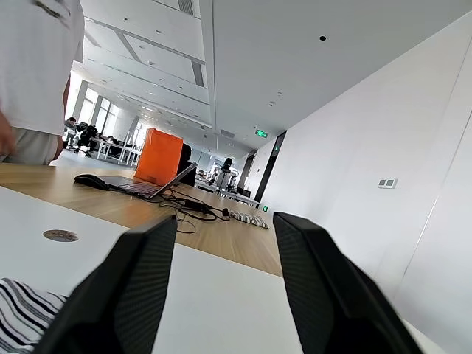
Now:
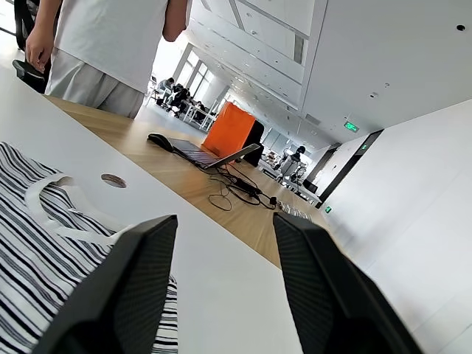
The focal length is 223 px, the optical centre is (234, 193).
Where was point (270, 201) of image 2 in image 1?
[222, 213]
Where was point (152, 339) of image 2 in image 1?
on the gripper
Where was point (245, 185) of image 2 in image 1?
[196, 204]
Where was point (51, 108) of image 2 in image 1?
out of view
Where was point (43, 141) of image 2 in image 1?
out of view
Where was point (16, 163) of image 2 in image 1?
out of view
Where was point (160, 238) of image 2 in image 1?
on the gripper
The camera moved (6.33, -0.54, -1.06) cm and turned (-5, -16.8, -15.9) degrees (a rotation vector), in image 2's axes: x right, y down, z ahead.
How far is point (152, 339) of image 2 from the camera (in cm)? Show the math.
Match in image 1: it moves with the camera, so can't triangulate
Depth by eye ~ 7.5 cm
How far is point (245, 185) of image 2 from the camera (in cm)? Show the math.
Match in image 1: (196, 204)
Lens distortion: small
Corrected for the turn = (196, 204) rotated by (5, 16.8, 15.9) degrees = (262, 183)
Shift in x = 262 - 245 = 17 px
Pixels from centre = 262 - 234 = 28 px
Depth = (focal length * move right - pixels from centre * move ahead) / shift = (223 * 6.33 - 28 * (-1.06)) / 17 = (1411.59 - (-29.68)) / 17 = 1441.27 / 17 = 84.8 cm
